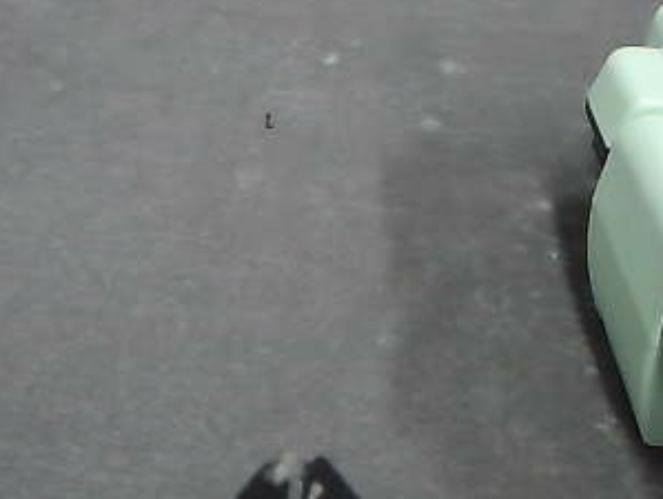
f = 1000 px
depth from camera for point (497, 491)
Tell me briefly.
Estimated at 11.1 inches.

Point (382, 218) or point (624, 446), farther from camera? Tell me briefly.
point (382, 218)

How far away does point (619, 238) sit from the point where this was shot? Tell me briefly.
12.3 inches.

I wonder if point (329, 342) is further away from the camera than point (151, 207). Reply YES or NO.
NO

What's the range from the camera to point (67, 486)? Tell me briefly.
About 10.5 inches.

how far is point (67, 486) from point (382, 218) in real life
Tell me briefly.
Just about 6.9 inches.

